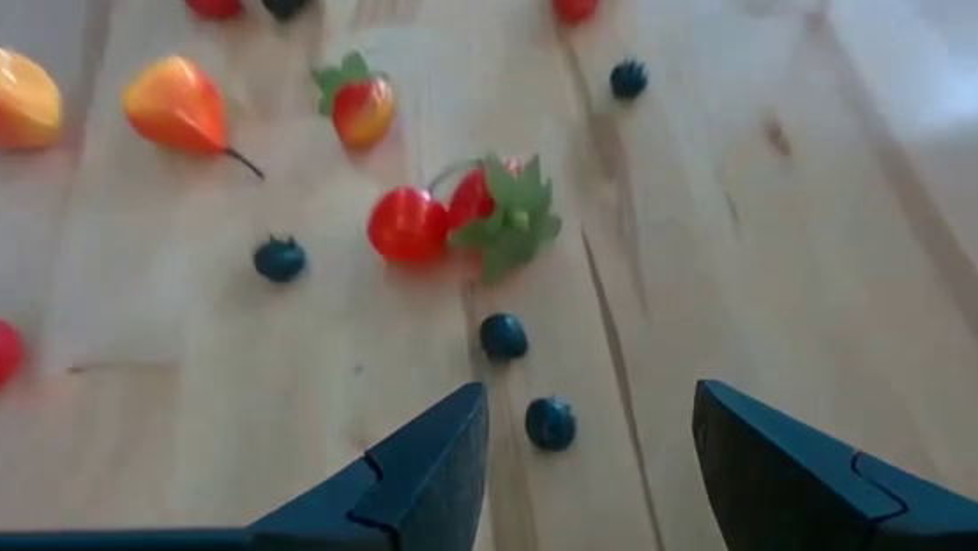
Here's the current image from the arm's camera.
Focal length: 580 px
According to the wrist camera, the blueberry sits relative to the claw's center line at 0.029 metres down.
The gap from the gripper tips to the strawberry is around 0.083 metres.
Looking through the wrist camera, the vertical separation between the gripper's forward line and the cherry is 0.020 metres up.
